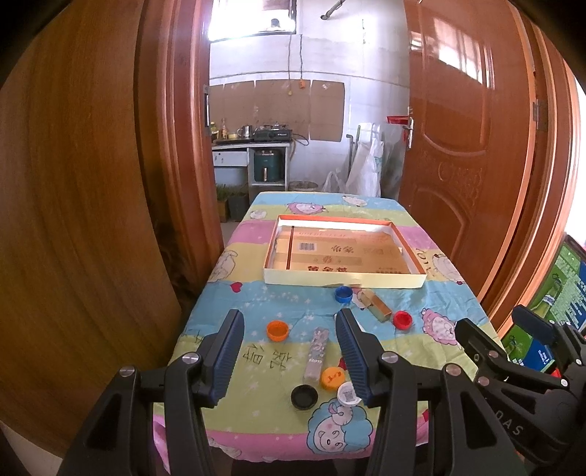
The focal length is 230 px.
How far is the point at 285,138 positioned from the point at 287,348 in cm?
173.9

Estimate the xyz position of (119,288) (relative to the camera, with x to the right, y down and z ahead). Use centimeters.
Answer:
(-18.8, 3.6, 19.3)

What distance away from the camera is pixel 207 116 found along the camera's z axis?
333mm

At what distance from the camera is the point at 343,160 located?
7.033 feet

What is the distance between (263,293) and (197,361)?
0.299 m

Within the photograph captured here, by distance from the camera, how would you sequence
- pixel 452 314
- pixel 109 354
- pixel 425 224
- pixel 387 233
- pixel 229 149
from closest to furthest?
pixel 109 354, pixel 452 314, pixel 387 233, pixel 425 224, pixel 229 149

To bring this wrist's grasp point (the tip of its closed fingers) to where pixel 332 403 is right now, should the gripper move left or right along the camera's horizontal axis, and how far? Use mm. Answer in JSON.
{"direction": "right", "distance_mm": 48}

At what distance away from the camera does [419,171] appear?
976 millimetres

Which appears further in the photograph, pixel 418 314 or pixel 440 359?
pixel 418 314

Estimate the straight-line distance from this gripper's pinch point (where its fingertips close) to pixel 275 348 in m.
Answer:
0.177

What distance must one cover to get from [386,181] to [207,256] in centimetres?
176.3

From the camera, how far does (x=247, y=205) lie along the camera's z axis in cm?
204.1

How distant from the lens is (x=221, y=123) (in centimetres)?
200.2

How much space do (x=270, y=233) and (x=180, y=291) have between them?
272 millimetres

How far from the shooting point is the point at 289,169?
201.4 cm

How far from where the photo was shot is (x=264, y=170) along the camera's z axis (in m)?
1.893

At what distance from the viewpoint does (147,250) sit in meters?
0.242

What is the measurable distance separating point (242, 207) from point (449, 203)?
172.8cm

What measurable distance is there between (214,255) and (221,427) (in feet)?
1.081

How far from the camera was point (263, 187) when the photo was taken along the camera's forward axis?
1.951 m

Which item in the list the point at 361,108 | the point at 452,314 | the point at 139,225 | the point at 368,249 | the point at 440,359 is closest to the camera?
the point at 139,225

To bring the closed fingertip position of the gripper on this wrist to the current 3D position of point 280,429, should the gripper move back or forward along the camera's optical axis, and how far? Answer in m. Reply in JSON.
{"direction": "forward", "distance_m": 0.058}

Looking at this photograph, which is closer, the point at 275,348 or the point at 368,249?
the point at 275,348

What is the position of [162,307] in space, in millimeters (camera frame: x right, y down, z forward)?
(-182, 72, 275)

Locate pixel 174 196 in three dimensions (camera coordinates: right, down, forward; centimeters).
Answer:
(-17.8, -9.1, 30.2)

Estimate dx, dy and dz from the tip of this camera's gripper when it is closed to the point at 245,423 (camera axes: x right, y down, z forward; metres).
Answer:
(-0.049, 0.148, 0.062)
